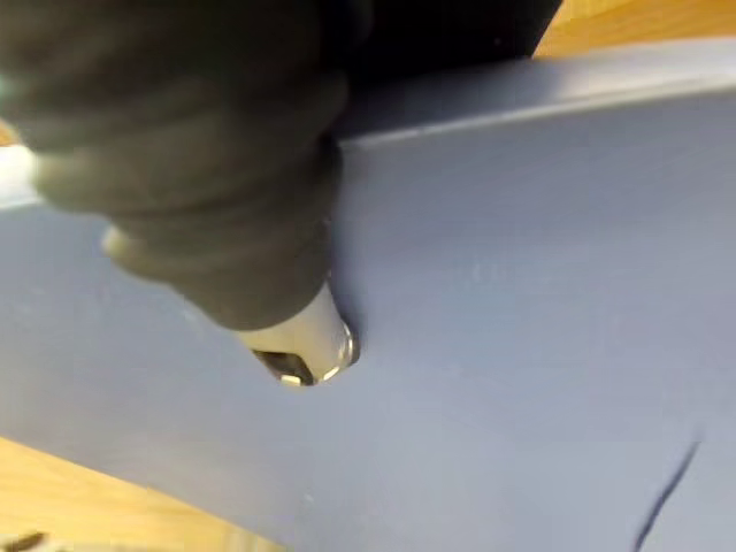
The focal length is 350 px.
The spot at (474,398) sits 3.9 inches from the camera.
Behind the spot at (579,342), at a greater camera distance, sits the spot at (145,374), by 1.0 inches.
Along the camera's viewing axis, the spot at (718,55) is 2.4 inches out.
